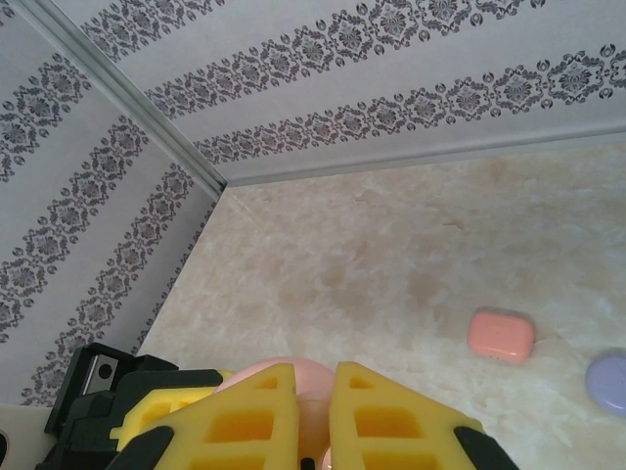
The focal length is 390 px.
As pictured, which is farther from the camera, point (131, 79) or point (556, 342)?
point (131, 79)

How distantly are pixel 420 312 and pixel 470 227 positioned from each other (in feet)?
0.423

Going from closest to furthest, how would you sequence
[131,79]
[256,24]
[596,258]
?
1. [596,258]
2. [256,24]
3. [131,79]

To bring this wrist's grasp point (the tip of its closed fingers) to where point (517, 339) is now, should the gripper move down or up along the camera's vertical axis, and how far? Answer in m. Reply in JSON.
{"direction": "down", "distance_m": 0.061}

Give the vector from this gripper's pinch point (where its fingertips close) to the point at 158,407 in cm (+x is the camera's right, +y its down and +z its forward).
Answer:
(-5.3, 2.2, 3.7)

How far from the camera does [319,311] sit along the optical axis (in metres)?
0.530

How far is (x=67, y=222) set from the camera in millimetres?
652

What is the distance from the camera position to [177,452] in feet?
0.188

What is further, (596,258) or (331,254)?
(331,254)

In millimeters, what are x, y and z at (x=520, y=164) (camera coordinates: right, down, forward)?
(272, -99, 501)

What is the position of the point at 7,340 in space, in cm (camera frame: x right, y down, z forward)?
(-46.9, 15.5, 58.3)

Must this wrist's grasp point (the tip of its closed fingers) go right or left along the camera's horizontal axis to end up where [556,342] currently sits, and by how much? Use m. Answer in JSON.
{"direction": "right", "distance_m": 0.234}

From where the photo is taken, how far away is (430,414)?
2.63 inches

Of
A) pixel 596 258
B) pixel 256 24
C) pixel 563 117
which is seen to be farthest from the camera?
pixel 256 24

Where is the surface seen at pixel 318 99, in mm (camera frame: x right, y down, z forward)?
(8, -219, 603)

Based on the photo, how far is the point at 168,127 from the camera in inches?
30.80

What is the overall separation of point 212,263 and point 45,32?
18.35 inches

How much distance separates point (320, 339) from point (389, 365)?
103mm

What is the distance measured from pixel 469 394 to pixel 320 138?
18.34 inches

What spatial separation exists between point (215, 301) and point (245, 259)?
86 mm

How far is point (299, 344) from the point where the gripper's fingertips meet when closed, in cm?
43.7

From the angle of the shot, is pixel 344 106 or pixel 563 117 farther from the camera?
pixel 344 106

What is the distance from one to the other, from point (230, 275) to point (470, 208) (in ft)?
1.321

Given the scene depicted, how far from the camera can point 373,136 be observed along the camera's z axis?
62.9 centimetres

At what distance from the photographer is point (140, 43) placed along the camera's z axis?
0.624 m

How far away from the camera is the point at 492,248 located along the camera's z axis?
0.456m

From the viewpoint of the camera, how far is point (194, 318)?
65.4cm
